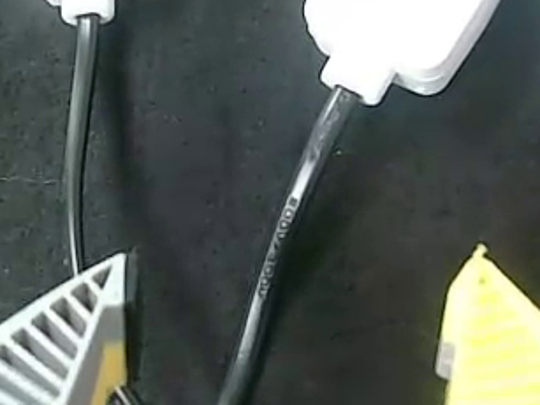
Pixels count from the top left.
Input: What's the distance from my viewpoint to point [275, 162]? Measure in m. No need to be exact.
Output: Close to 0.16 meters.
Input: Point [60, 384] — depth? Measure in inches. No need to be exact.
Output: It's about 4 inches away.
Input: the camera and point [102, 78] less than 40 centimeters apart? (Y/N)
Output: Y
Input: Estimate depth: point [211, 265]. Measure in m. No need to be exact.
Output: 0.16 meters or so.
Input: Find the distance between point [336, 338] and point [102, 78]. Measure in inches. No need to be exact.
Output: approx 3 inches
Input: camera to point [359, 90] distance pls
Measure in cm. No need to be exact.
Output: Point [359, 90] sits about 15 centimeters away.
